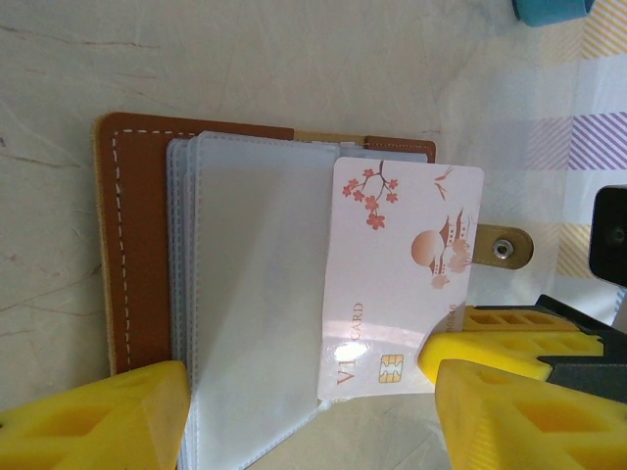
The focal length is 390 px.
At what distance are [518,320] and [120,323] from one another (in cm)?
14.8

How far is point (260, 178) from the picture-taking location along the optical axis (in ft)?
0.330

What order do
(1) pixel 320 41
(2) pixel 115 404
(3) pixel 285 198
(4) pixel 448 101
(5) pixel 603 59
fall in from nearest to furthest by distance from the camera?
(2) pixel 115 404 → (3) pixel 285 198 → (1) pixel 320 41 → (4) pixel 448 101 → (5) pixel 603 59

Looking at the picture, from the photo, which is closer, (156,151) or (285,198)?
(156,151)

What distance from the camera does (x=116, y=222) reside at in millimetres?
77

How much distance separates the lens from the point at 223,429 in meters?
0.101

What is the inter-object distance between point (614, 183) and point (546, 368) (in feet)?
2.080

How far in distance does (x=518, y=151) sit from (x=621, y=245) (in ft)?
0.678

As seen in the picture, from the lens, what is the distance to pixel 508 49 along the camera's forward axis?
0.960 feet

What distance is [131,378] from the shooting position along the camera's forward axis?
3.14 inches

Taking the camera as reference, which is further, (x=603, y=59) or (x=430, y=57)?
(x=603, y=59)

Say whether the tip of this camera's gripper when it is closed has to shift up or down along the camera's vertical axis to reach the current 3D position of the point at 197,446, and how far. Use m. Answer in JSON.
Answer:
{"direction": "down", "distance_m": 0.018}

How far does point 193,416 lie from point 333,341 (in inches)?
2.12

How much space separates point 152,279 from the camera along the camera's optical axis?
3.31 inches

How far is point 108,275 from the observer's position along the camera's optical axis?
7.9 cm

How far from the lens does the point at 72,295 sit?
0.080 metres

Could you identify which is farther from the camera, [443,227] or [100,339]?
[443,227]

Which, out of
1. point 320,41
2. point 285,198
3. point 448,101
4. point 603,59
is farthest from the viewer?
point 603,59

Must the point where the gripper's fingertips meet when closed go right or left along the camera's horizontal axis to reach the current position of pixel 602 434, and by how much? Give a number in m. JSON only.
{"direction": "right", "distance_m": 0.045}

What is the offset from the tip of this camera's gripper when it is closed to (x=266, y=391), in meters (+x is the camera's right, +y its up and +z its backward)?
(-0.013, -0.010, -0.019)

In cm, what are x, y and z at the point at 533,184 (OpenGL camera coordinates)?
(23.8, 5.5, -40.3)

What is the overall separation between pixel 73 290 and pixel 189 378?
0.033 meters

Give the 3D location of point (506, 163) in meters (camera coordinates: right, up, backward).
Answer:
(0.166, 0.061, -0.320)

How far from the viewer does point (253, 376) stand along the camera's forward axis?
0.107 m

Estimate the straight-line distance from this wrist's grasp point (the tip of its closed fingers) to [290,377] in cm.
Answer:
2.8

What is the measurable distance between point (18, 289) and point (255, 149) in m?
0.059

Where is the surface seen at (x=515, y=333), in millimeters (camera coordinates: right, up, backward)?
(78, -37, -144)
